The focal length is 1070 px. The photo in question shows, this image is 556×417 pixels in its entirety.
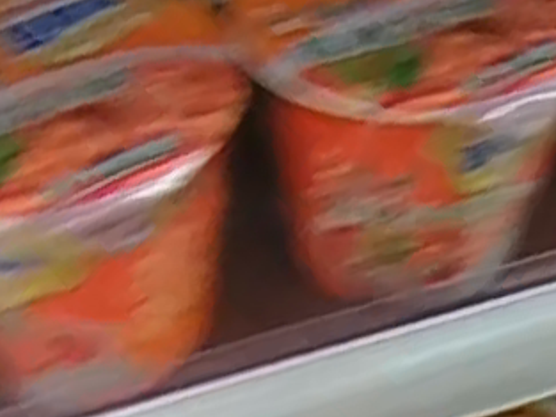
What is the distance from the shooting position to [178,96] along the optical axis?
0.294 meters

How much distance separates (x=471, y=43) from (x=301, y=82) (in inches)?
2.03

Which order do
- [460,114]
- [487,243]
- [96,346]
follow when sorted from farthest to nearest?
[487,243]
[96,346]
[460,114]

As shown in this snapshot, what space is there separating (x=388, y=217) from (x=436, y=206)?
0.053ft

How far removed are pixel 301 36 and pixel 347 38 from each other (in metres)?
0.014

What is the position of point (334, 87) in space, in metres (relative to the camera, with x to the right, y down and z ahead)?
(0.016, -0.033, 0.293)

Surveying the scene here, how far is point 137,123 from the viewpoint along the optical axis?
286 mm

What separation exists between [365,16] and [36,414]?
0.156 metres

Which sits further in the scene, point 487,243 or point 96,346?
point 487,243

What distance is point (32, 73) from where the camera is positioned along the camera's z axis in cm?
30.3

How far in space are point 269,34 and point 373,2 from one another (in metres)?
0.036

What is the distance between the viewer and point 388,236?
13.06 inches

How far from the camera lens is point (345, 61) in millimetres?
302

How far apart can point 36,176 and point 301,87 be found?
75 millimetres

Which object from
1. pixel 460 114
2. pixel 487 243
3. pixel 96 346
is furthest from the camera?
pixel 487 243

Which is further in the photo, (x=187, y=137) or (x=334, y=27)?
(x=334, y=27)

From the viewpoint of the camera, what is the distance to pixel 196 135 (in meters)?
0.284

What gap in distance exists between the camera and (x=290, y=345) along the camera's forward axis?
0.346 m

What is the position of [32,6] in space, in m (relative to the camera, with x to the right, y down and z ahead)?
(-0.074, -0.061, 0.328)

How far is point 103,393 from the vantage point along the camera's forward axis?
1.069 feet

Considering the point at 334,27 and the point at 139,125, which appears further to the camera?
the point at 334,27

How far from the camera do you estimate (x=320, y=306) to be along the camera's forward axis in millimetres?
372

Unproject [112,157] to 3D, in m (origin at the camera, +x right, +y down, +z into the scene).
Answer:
(-0.042, -0.013, 0.277)
